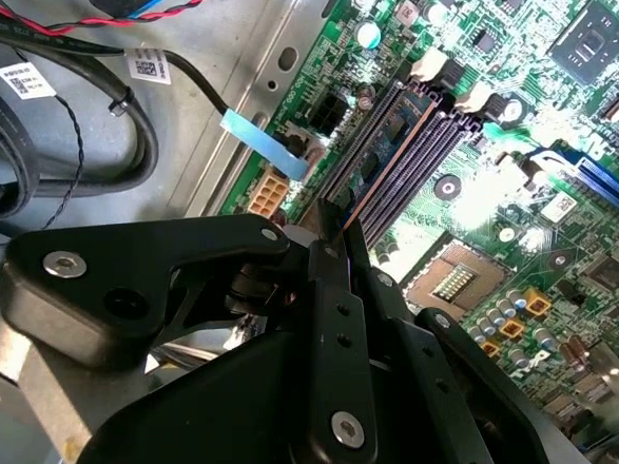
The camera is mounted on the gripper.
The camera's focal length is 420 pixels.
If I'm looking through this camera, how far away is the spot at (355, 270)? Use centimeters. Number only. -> 13
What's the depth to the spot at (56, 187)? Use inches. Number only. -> 7
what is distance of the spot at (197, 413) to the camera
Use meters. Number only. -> 0.06
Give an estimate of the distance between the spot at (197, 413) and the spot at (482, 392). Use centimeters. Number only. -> 7
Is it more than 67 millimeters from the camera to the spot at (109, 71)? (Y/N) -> Y
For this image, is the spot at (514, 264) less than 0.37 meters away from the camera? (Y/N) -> Y
